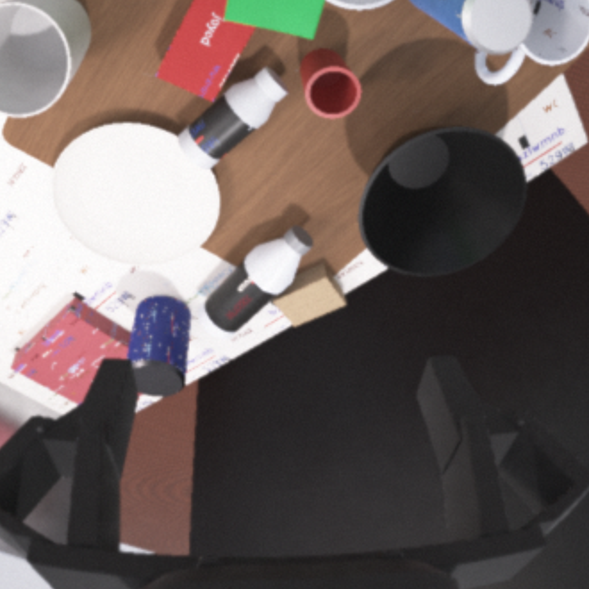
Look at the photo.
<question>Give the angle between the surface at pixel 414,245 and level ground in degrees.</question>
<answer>63</answer>
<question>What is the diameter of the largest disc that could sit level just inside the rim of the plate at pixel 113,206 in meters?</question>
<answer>0.175</answer>
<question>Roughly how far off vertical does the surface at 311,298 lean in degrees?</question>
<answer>90</answer>
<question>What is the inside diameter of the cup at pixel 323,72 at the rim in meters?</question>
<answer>0.038</answer>
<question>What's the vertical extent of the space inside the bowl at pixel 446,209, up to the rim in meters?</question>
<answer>0.086</answer>
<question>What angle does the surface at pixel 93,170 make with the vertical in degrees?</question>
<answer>88</answer>
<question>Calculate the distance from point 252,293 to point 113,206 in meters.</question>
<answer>0.179</answer>
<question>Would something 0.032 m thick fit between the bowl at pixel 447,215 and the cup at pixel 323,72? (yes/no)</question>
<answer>yes</answer>
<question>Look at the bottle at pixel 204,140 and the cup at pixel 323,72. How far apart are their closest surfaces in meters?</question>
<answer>0.014</answer>
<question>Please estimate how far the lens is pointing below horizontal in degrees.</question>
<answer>44</answer>
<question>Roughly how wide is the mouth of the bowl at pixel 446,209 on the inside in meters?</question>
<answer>0.158</answer>
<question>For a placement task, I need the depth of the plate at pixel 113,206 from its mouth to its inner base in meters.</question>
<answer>0.014</answer>
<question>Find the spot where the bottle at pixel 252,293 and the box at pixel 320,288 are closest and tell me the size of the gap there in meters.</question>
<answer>0.009</answer>
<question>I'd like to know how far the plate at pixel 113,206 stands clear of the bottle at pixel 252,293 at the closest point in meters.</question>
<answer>0.049</answer>
